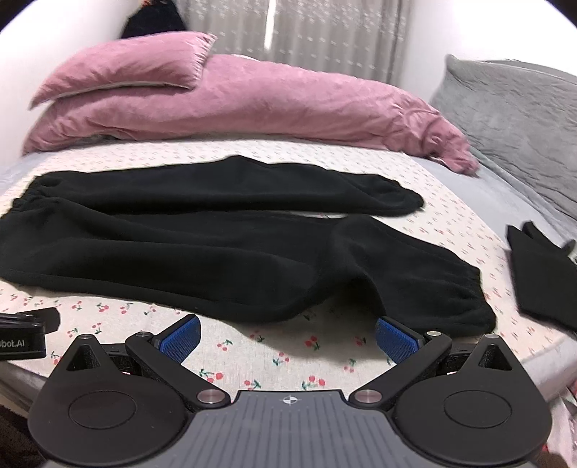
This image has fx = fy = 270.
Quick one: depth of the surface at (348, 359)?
about 20.3 cm

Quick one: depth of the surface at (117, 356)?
about 7.4 cm

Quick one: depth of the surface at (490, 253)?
about 38.3 cm

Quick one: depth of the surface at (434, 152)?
about 82.0 cm

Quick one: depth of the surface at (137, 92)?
about 59.0 cm

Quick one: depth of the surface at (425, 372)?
about 6.7 cm

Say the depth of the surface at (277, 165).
about 51.2 cm

